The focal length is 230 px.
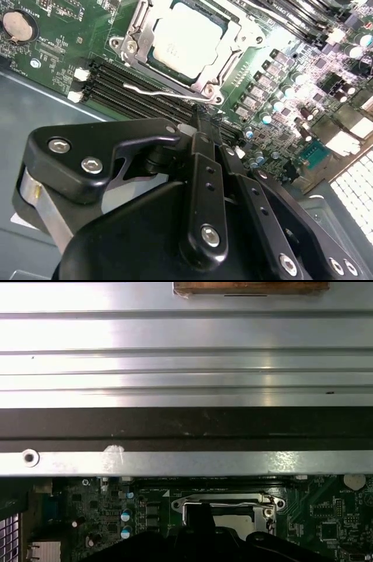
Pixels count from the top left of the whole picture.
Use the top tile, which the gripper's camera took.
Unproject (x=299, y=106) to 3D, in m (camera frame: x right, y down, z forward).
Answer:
(0.100, -0.028, 0.201)

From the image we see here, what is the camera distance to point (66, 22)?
0.557 feet

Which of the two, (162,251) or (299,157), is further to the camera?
(299,157)

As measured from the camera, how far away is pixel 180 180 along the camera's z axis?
0.296 ft

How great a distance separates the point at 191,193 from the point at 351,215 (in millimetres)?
161

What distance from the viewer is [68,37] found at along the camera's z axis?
176 millimetres

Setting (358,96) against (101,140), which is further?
(358,96)

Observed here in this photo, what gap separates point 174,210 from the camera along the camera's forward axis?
7.5cm

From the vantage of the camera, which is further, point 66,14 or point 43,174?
point 66,14

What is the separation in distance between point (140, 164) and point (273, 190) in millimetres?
63

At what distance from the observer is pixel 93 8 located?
164mm

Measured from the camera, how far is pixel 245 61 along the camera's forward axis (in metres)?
0.182

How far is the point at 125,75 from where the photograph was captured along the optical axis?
18.8 centimetres

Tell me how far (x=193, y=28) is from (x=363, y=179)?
171 millimetres

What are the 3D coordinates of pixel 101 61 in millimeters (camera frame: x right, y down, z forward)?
(-66, -60, 180)

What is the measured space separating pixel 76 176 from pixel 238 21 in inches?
6.03

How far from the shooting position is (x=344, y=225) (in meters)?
0.174
